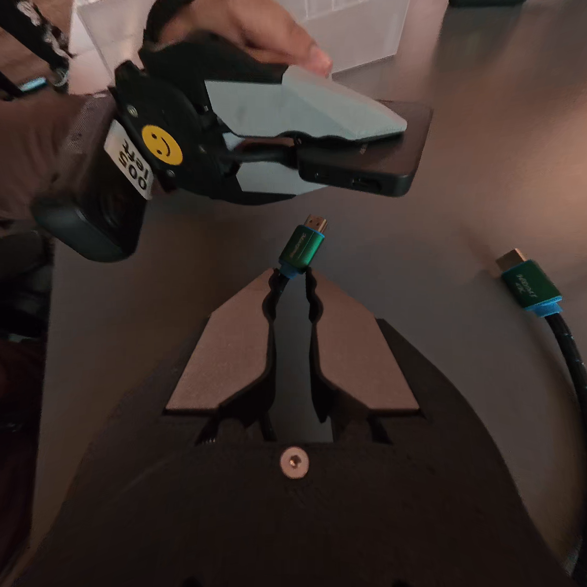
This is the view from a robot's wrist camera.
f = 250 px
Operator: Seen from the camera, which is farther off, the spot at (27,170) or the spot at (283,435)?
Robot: The spot at (27,170)
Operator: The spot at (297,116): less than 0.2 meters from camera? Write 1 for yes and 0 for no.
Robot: 1
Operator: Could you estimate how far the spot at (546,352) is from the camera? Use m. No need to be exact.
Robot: 0.15 meters
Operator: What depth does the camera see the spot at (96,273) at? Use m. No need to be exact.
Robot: 0.23 meters
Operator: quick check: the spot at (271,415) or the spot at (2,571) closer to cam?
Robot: The spot at (271,415)
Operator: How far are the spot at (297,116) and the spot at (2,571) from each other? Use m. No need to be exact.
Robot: 0.43 meters
